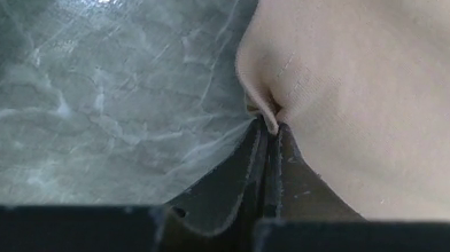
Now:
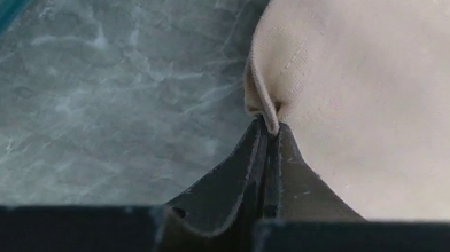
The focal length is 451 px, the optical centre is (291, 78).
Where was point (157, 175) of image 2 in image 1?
hidden
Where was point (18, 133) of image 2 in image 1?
out of view
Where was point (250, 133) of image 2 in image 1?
on the gripper
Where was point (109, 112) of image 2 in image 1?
[86, 181]
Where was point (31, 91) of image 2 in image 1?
out of view
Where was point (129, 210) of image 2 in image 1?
on the gripper
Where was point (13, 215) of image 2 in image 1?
on the gripper
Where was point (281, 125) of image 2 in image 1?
on the gripper
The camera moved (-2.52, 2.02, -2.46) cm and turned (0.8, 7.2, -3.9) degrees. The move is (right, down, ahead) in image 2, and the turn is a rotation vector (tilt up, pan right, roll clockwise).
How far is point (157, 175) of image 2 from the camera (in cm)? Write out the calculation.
Same point in image 1: hidden, so can't triangulate
Estimated depth ≈ 19.2 cm
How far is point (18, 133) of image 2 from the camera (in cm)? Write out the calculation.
Same point in image 1: out of view, so can't triangulate
Estimated depth ≈ 16.7 cm
